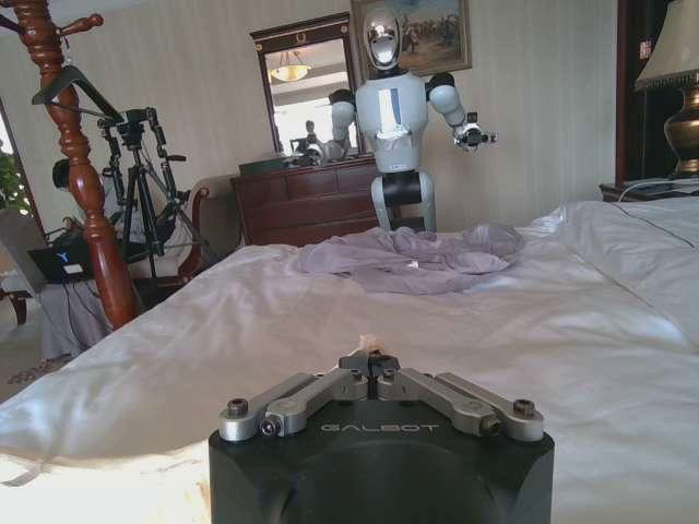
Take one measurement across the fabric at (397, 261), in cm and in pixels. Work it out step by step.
Physical size ~ 56.6 cm
Edge pixels: (299, 264), (508, 258)
Size in the image = sqrt((508 - 299)**2 + (264 - 258)**2) = 209 px
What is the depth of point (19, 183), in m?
3.911
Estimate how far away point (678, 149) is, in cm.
187.8
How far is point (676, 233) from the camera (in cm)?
88.9
